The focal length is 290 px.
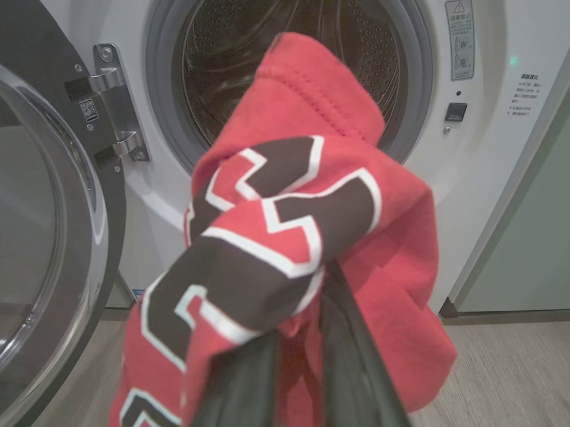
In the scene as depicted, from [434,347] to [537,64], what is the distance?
344mm

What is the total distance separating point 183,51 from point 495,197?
449 millimetres

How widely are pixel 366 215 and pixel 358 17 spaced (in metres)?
0.300

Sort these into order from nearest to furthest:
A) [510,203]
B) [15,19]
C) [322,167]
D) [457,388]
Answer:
[322,167], [15,19], [510,203], [457,388]

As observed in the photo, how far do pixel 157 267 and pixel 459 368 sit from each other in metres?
0.626

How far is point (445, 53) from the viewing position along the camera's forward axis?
0.993 feet

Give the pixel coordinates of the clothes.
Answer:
[297,225]

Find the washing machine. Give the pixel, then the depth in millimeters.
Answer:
[477, 153], 354 millimeters

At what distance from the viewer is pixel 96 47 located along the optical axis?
321 millimetres

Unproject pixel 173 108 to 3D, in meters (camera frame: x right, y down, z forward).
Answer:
(-0.135, -0.128, 0.362)

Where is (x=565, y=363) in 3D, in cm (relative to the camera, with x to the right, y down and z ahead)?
(60.0, 32.4, 57.0)

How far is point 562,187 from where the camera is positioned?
384 mm

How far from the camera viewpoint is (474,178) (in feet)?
1.238

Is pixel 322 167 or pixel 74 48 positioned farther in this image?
pixel 74 48

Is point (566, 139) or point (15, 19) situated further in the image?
point (566, 139)

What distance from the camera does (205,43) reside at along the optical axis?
0.322 meters

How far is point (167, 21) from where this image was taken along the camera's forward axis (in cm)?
30.3

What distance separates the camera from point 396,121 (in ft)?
1.181

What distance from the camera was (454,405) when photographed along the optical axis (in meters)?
0.524
